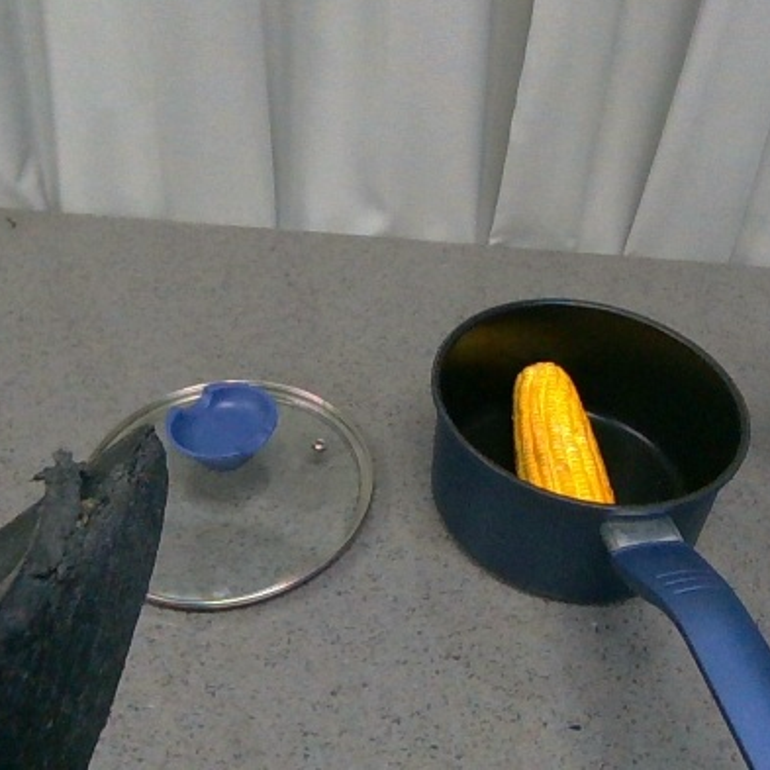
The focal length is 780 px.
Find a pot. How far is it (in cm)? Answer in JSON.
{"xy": [665, 408], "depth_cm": 48.0}
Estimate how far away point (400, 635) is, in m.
0.39
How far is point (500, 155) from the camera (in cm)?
67.8
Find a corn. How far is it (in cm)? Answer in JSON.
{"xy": [557, 447], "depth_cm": 41.4}
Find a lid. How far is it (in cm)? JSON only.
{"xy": [251, 529], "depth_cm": 43.5}
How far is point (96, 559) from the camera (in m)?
0.08
